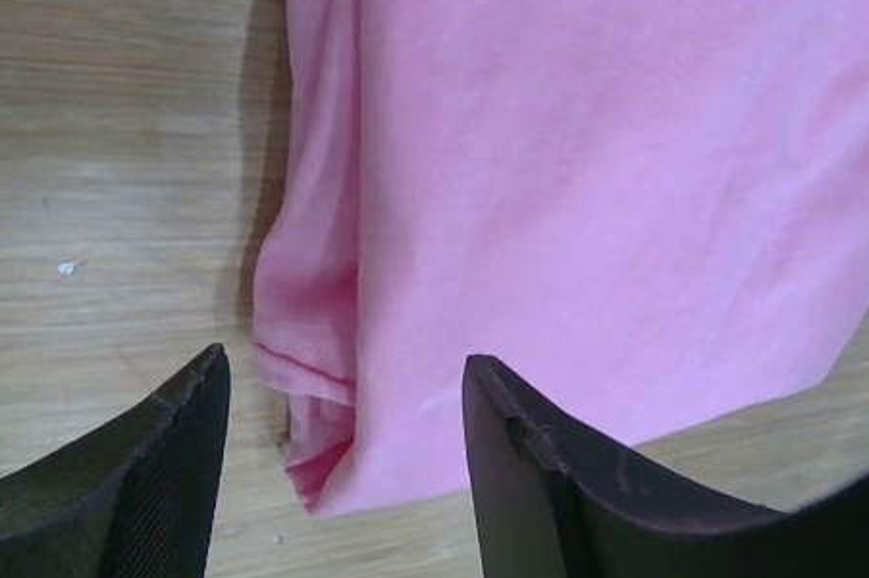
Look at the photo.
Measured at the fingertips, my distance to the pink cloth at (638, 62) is 4.1 inches.
